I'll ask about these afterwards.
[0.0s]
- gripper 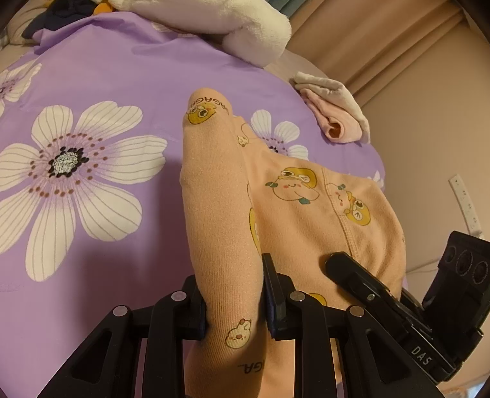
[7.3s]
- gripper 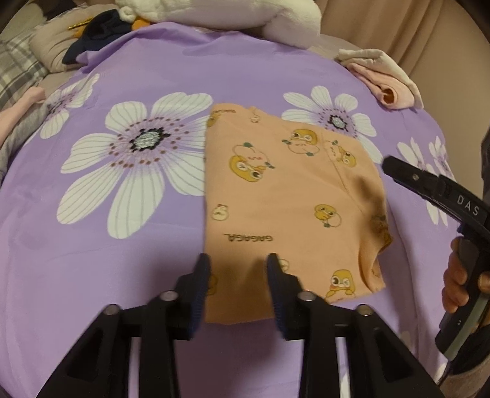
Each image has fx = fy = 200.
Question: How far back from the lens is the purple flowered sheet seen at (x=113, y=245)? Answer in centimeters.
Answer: The depth is 14.7 centimeters.

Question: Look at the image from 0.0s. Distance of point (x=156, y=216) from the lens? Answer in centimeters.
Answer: About 19.4 centimeters from the camera.

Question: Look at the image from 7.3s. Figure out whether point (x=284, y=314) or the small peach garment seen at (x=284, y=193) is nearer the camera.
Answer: Point (x=284, y=314), it seems.

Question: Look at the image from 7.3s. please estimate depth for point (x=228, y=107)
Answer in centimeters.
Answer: Maybe 22.9 centimeters.

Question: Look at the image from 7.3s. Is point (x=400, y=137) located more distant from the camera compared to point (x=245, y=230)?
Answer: yes

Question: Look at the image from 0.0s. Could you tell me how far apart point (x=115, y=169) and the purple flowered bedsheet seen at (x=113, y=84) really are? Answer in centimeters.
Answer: Best guess: 18.0 centimeters.

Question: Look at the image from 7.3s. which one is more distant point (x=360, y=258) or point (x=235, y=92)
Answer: It's point (x=235, y=92).

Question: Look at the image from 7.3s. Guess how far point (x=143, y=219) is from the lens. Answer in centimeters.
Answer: It's roughly 16.8 centimeters from the lens.

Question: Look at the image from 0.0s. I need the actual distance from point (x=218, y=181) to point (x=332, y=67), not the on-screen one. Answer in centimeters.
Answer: They're about 141.9 centimeters apart.

